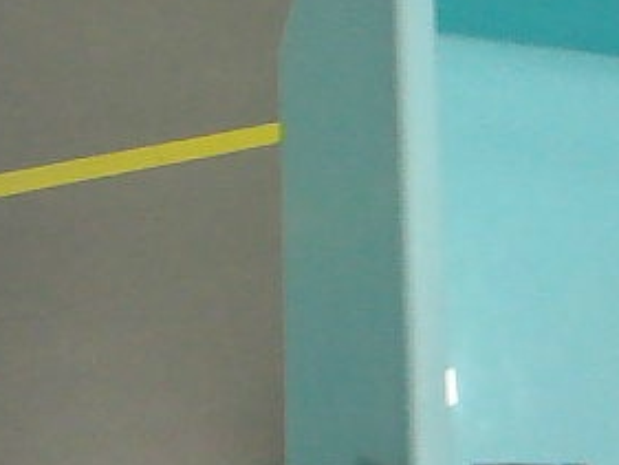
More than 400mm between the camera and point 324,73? no
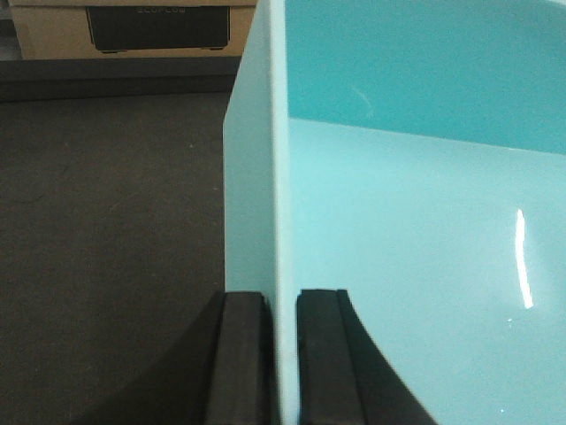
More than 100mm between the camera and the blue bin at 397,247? yes
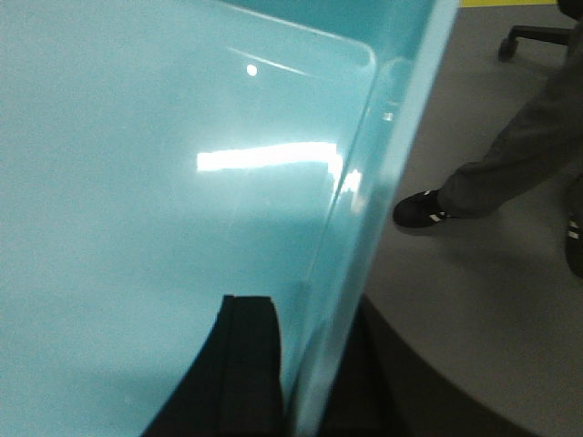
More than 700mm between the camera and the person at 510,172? yes
